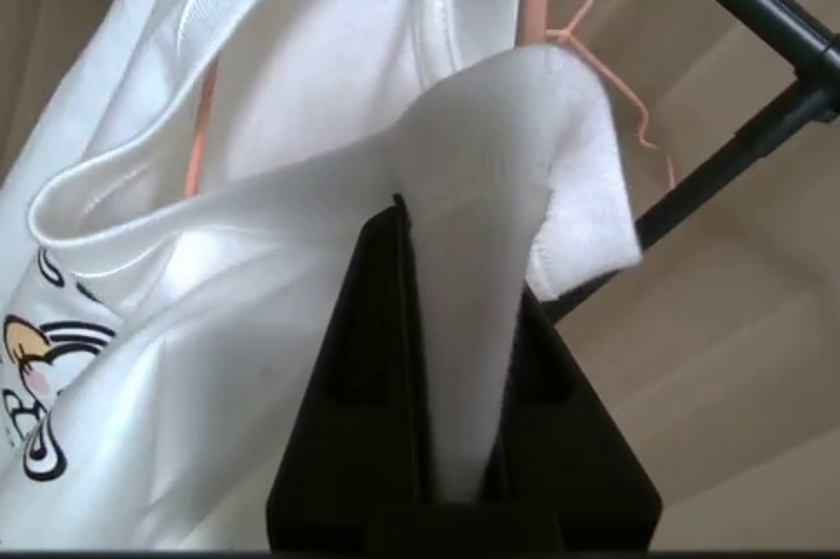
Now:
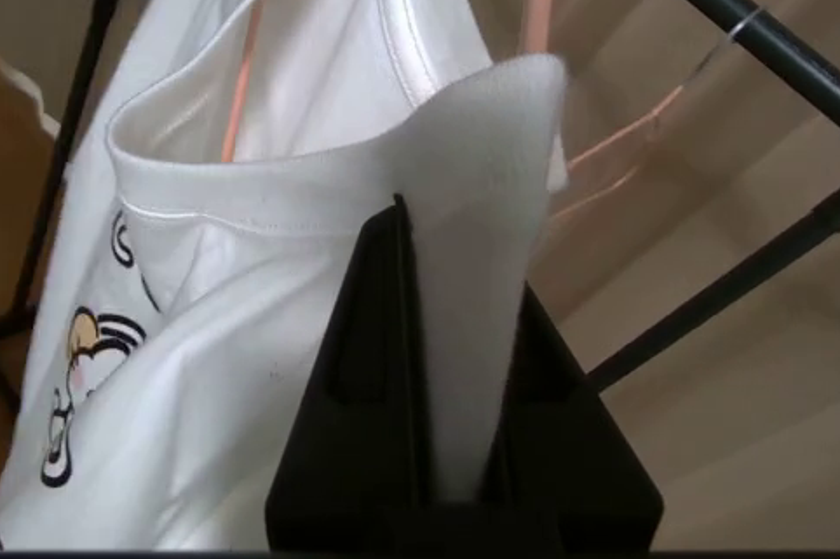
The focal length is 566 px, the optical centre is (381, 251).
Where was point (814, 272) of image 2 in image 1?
[728, 198]
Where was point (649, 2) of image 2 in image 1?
out of view
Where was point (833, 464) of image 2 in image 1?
[748, 384]
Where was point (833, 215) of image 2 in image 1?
[758, 138]
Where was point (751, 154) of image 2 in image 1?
[664, 78]
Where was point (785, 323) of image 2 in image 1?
[701, 251]
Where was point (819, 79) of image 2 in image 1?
out of view
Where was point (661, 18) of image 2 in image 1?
out of view
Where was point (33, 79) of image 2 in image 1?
out of view
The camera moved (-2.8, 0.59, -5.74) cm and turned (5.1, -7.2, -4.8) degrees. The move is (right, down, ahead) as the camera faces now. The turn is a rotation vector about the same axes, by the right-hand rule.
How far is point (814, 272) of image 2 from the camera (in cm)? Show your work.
Match in image 1: (728, 198)
Lens distortion: too large to triangulate
Estimated depth ≈ 60.3 cm
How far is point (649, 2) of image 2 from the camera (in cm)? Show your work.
Match in image 1: out of view, so can't triangulate
Estimated depth ≈ 64.8 cm
